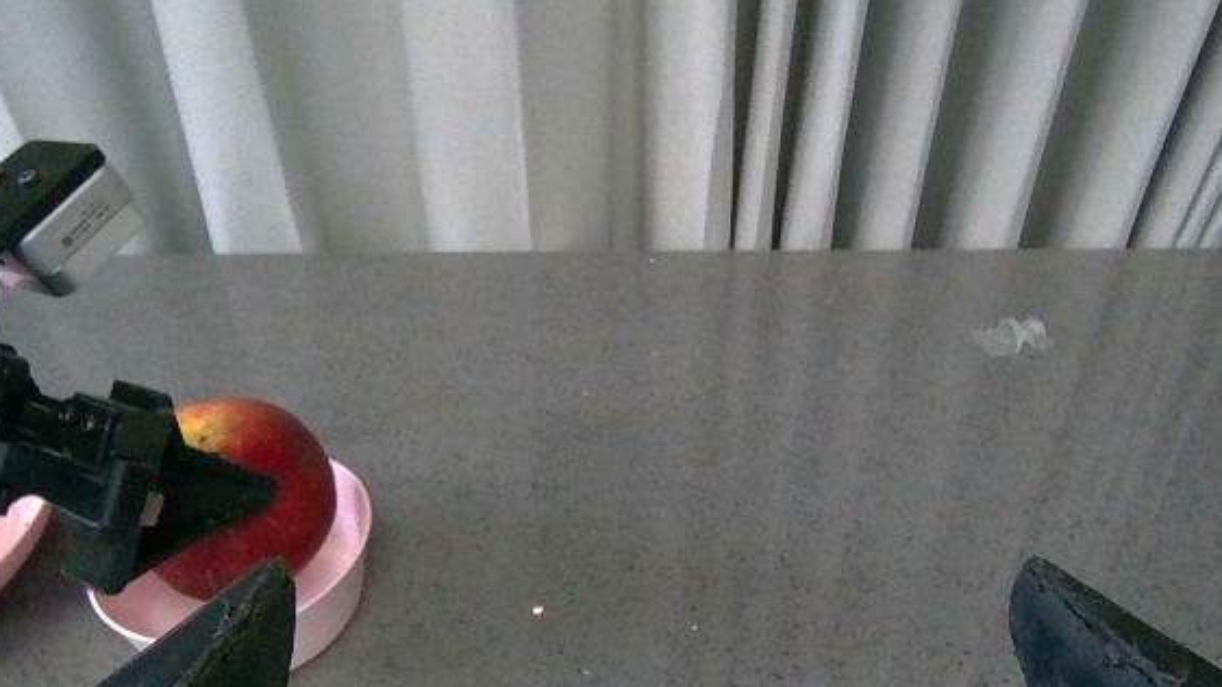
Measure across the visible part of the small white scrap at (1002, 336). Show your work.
Physical span: about 5.2 cm
Opposite edges: (973, 336), (1046, 336)
Span in pixels = 1046 - 973 = 73 px
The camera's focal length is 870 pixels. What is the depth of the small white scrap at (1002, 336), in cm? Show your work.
Depth = focal length * physical span / span in pixels = 870 * 5.2 / 73 = 62.0 cm
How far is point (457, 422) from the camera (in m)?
0.521
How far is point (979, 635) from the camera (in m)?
0.380
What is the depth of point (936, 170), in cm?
68.4
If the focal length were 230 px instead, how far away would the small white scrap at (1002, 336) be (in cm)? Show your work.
Depth = focal length * physical span / span in pixels = 230 * 5.2 / 73 = 16.4 cm
